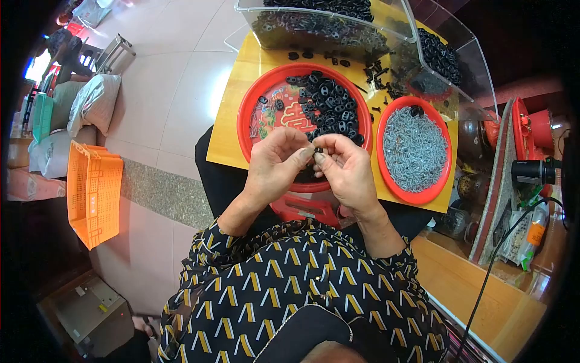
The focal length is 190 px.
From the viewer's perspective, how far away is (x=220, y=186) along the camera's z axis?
1.288 feet

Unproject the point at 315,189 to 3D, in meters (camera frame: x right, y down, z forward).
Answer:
(0.038, 0.017, 0.316)

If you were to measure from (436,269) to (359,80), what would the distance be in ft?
2.28

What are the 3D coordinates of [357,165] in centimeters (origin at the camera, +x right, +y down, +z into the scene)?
(7.9, -1.8, 21.7)

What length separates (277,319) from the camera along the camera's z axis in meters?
0.15

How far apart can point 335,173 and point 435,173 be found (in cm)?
29.5

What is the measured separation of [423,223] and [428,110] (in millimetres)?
298

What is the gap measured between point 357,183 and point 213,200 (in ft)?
1.06

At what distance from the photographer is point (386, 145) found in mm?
330

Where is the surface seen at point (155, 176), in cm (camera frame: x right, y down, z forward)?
(-77.8, -2.2, 84.3)

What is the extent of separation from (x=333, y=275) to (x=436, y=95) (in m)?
0.47

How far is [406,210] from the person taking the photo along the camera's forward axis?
38.7 cm

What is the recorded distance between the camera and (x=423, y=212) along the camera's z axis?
1.309 ft

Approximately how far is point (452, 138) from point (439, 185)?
14.3 centimetres

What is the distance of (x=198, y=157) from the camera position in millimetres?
383

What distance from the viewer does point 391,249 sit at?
10.52 inches

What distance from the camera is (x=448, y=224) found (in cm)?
73.9

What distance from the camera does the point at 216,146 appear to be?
0.34m
